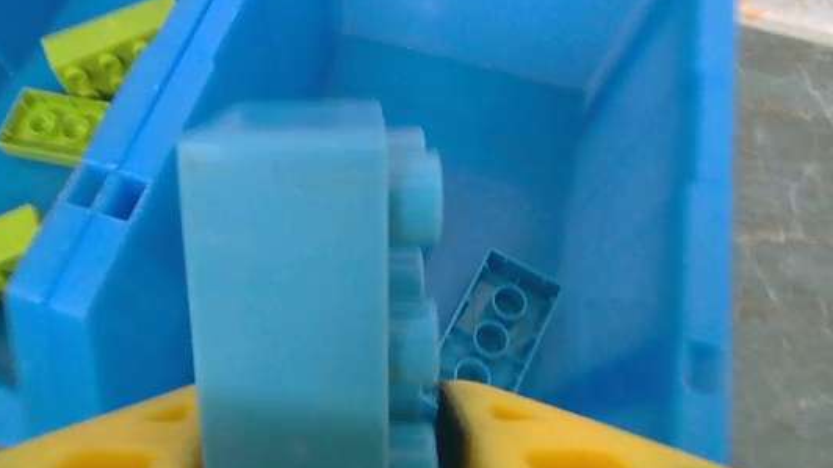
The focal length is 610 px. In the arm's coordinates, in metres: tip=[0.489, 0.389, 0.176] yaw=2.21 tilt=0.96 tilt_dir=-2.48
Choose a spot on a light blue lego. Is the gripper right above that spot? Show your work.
Light blue lego: at (287, 280)
Spot straight below the gripper: (340, 409)
Gap right in the image ~ -0.003 m
Gap up in the image ~ 0.006 m
Image right, in the arm's axes = (cos(yaw), sin(yaw)) = (cos(2.21), sin(2.21)) = (-0.597, 0.803)
Image up, in the arm's axes = (-sin(yaw), cos(yaw)) = (-0.803, -0.597)
Move = gap right * image right + gap up * image up = -0.003 * (-0.597, 0.803) + 0.006 * (-0.803, -0.597) = (-0.003, -0.006) m
Target = tip + move = (0.489, 0.389) + (-0.003, -0.006) = (0.486, 0.383) m
Length of the move = sqrt((-0.003)**2 + (-0.006)**2) = 0.007 m
Lined up (within 0.02 m)? 0.007 < 0.02, so yes
